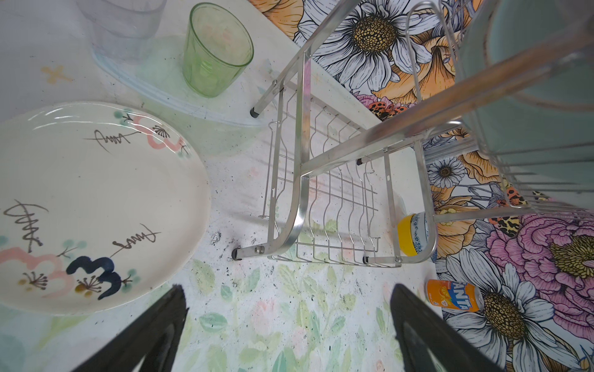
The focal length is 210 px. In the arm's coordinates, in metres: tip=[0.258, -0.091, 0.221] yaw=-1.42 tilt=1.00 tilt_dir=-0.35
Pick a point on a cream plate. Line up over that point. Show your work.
Cream plate: at (96, 206)
Where the gripper would land: (181, 279)
Gap right in the picture ≈ -0.093 m
Gap up in the picture ≈ 0.069 m
Picture right, in the arm's axes = (cos(yaw), sin(yaw)) = (cos(-1.42), sin(-1.42)) = (0.150, -0.989)
Picture up, in the arm's axes = (-sin(yaw), cos(yaw)) = (0.989, 0.150)
Move = gap right * picture right + gap up * picture up = -0.093 * (0.150, -0.989) + 0.069 * (0.989, 0.150) = (0.054, 0.102) m
Goal = tip + move = (0.258, -0.091) + (0.054, 0.102) = (0.312, 0.011) m
Length of the move = sqrt(0.054^2 + 0.102^2) = 0.115 m
Lined up already (within 0.02 m)? 0.115 >= 0.02, so no
